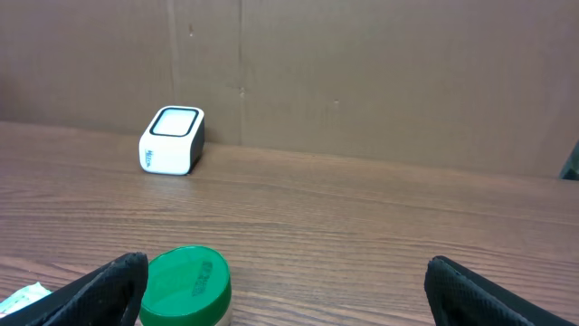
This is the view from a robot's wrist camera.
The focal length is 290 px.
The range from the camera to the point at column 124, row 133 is 26 inches.
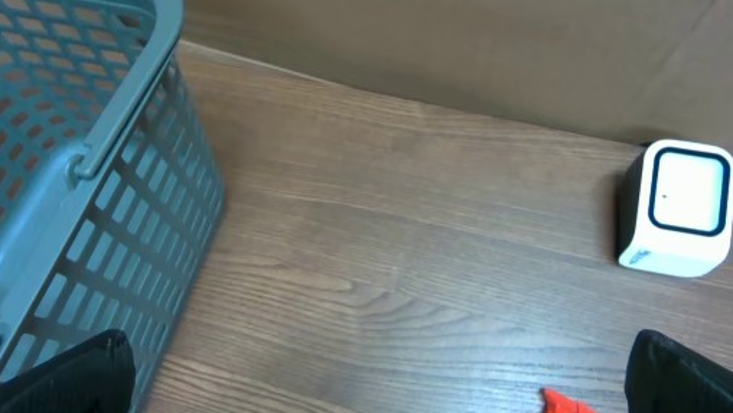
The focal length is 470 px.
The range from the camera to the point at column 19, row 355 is 11 inches.
